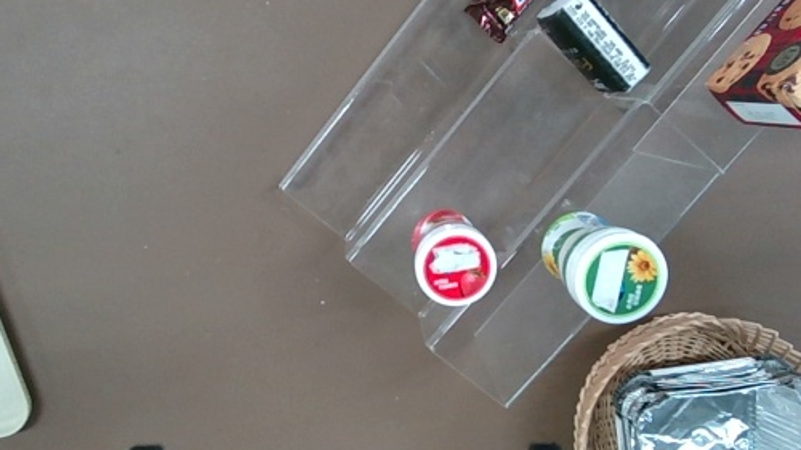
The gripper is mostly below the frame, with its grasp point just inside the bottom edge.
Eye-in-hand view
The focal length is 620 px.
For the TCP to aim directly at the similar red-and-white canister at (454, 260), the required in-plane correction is 5 cm to the right and 0 cm up.
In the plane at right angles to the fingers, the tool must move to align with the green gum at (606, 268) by 13 cm to the right and 1 cm up.
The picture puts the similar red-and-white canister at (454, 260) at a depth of 41 cm.
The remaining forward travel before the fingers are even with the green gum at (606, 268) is 20 cm.
